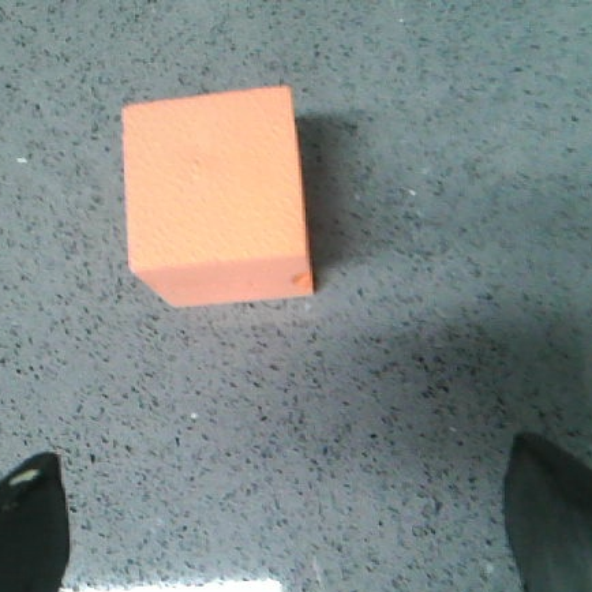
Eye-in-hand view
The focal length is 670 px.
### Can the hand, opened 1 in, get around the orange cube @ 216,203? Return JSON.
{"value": false}

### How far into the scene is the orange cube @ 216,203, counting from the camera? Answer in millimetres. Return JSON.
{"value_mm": 225}

